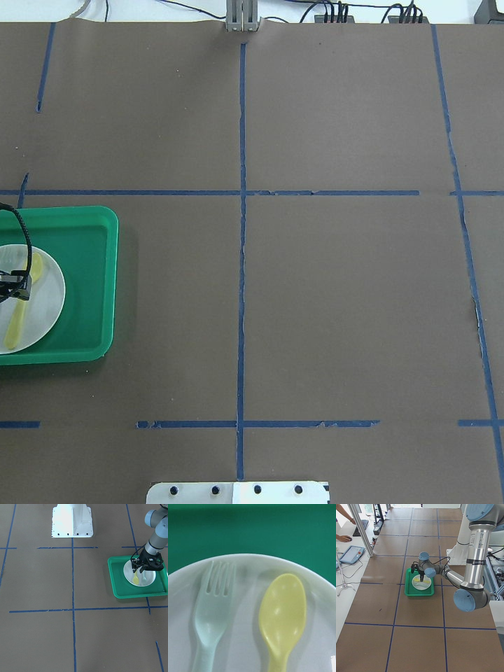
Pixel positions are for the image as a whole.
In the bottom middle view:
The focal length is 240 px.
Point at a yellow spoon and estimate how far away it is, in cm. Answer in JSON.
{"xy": [282, 611], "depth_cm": 17.0}
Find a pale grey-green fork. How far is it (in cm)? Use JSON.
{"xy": [212, 611], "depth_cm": 17.0}
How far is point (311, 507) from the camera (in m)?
0.190
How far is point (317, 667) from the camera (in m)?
0.177
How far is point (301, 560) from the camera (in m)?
0.187
